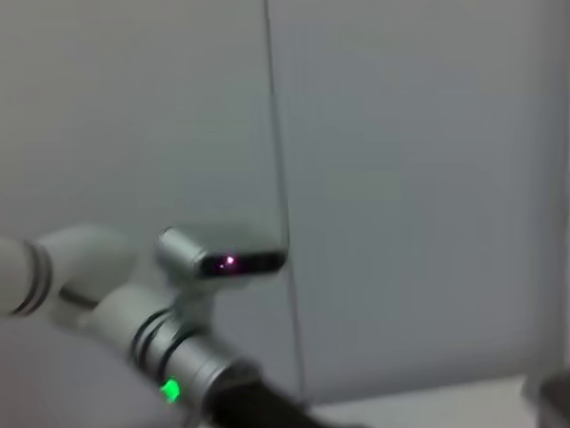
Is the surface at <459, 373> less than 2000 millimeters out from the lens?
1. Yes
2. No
1.

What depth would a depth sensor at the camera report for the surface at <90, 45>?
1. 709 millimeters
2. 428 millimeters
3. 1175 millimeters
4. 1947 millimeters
1.

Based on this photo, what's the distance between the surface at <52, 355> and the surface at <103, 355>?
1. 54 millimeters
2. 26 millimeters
1.

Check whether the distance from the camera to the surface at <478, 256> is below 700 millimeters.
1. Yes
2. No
2.

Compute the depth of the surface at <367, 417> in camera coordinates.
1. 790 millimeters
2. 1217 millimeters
1.

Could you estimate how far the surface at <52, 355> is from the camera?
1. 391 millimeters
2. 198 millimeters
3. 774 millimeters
3.

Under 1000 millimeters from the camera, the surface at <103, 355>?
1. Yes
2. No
1.

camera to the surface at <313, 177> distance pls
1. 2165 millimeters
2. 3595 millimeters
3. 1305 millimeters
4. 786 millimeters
4.

